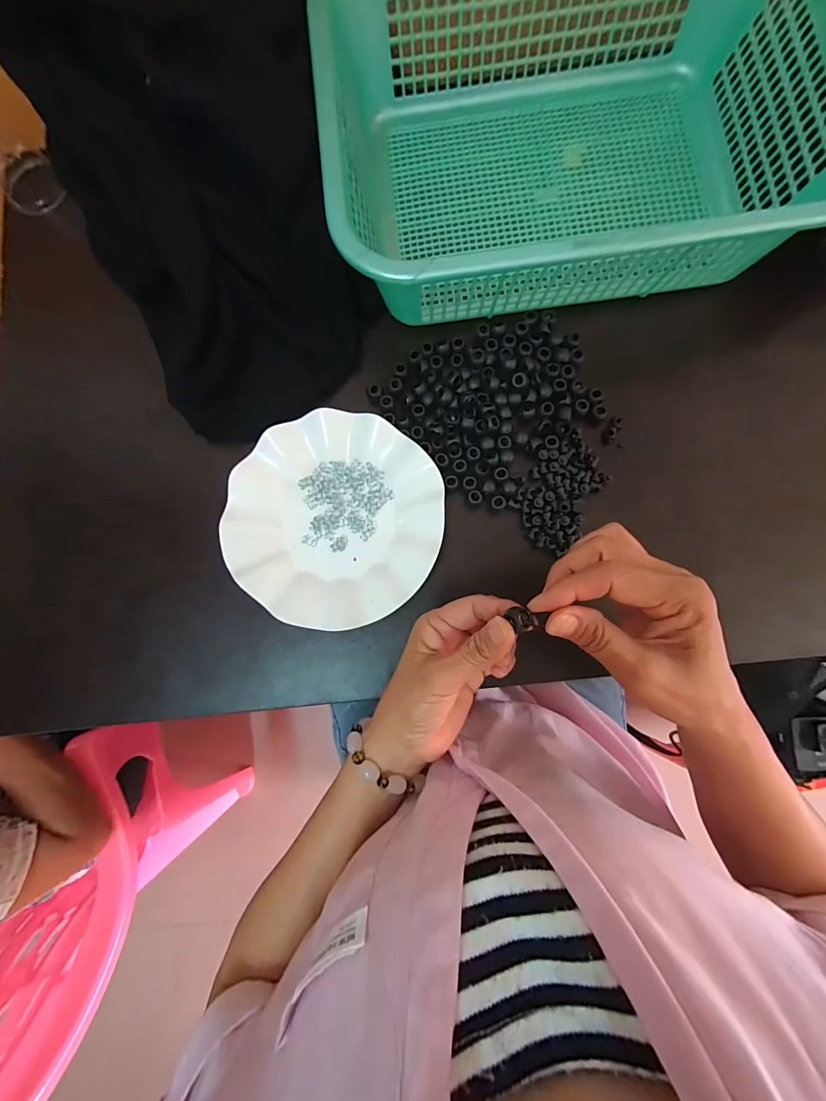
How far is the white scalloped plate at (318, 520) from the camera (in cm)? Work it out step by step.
Endpoints: (219, 523), (444, 523)
True size ≈ 19.9 cm
Apparent size = 444 − 219 = 225 px
Focal length ≈ 390 px
Depth = focal length × true size / apparent size = 390 × 19.9 / 225 = 34.5 cm
